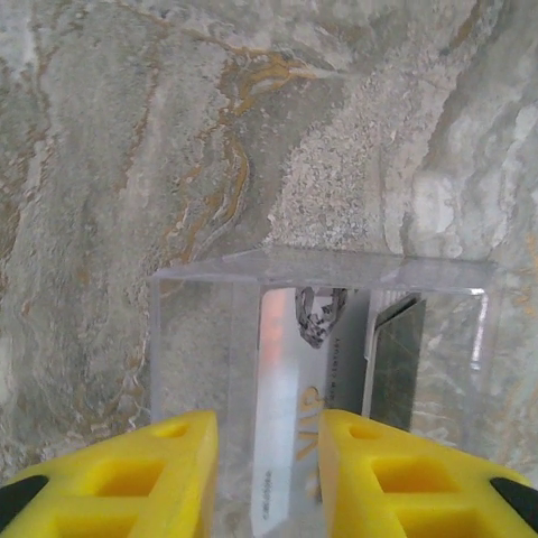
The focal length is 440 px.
In the approach direction, what's the distance between the fingertips and the upright pale credit card at (289,392) in metres? Leave out the unit.
0.046

